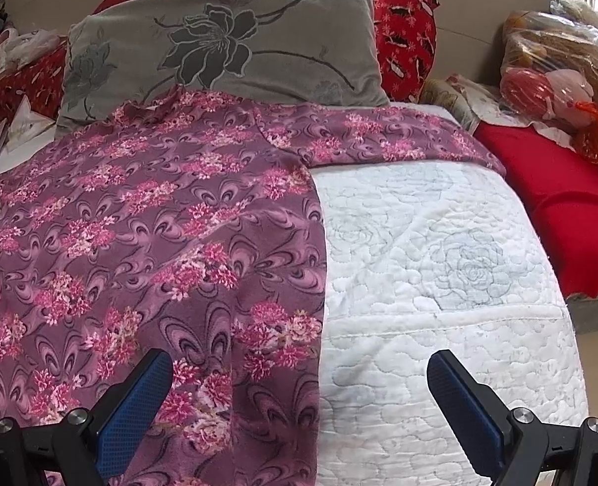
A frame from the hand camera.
Question: Nearer to camera: pixel (69, 422), or pixel (364, 422)?
Options: pixel (364, 422) | pixel (69, 422)
Answer: pixel (69, 422)

Question: Compute the depth of pixel (247, 167) in camera coordinates.
Options: 53.4 centimetres | 33.4 centimetres | 85.2 centimetres | 20.9 centimetres
Answer: 33.4 centimetres

Question: Tell me how far into the scene pixel (74, 167) sits, measured from the camera.
Options: 56.4 centimetres | 95.2 centimetres | 33.4 centimetres | 160.6 centimetres
Answer: 33.4 centimetres

Question: Let me know the depth of pixel (519, 104).
Options: 82.2 centimetres | 38.8 centimetres | 26.6 centimetres | 56.5 centimetres
Answer: 56.5 centimetres

Question: Would you say pixel (293, 173) or pixel (123, 418) is farther from the camera?
Options: pixel (293, 173) | pixel (123, 418)
Answer: pixel (293, 173)

